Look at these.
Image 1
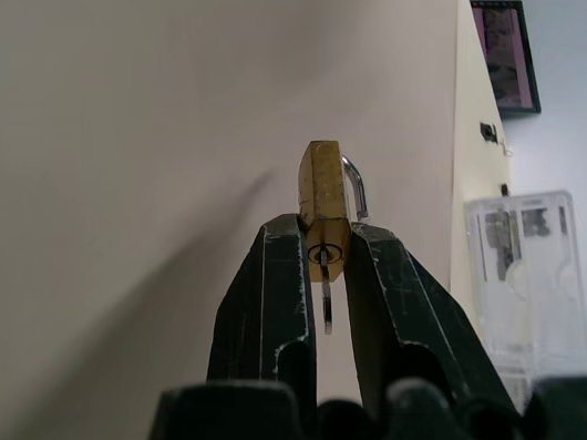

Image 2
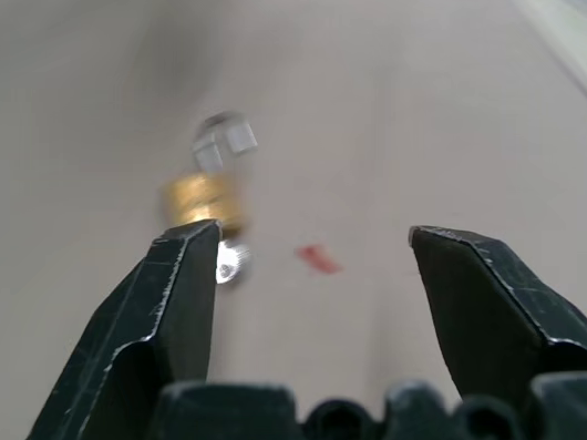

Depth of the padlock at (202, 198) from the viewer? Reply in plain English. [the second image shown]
About 161 millimetres from the camera.
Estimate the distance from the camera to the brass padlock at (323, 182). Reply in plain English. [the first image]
Estimated at 99 millimetres.
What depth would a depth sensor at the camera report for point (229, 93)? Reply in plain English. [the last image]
About 195 millimetres.
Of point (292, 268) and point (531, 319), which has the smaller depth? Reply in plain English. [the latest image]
Point (531, 319) is in front.
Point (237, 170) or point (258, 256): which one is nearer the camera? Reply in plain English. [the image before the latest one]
Going with point (258, 256).
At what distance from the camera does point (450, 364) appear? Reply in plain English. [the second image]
I'd say 86 millimetres.
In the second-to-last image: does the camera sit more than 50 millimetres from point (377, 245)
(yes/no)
Yes
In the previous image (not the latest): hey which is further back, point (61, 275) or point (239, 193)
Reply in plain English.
Point (239, 193) is the farther one.
